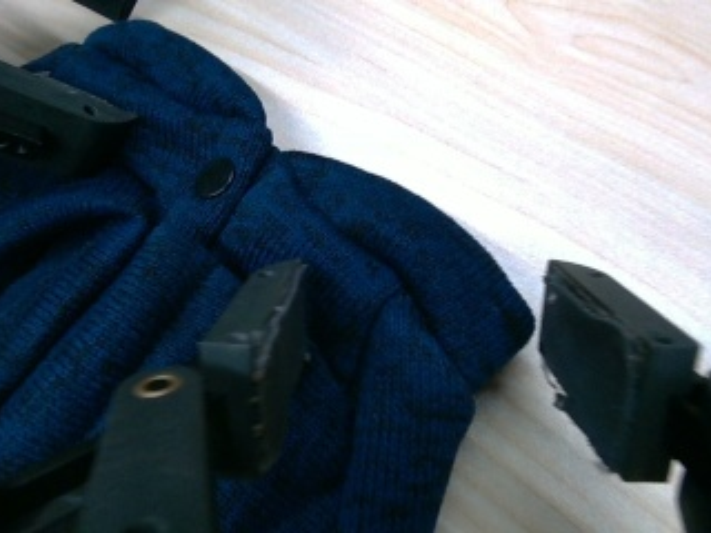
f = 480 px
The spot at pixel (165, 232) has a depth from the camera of 121 mm.
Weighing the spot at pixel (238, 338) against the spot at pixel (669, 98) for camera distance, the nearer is the spot at pixel (238, 338).
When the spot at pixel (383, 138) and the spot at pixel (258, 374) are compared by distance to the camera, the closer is the spot at pixel (258, 374).
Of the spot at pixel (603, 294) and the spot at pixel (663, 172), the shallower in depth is the spot at pixel (603, 294).
